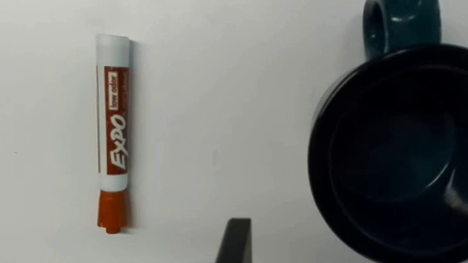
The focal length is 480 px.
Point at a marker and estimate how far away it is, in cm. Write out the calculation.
Position in the image: (112, 44)
Endpoints: (113, 35), (113, 233)
Apparent span = 233 - 35 = 198 px
Physical span: about 12.2 cm
Depth = focal length * physical span / apparent span = 480 * 12.2 / 198 = 29.6 cm
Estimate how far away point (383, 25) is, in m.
0.218
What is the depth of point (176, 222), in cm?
31.5
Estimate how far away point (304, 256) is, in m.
0.320
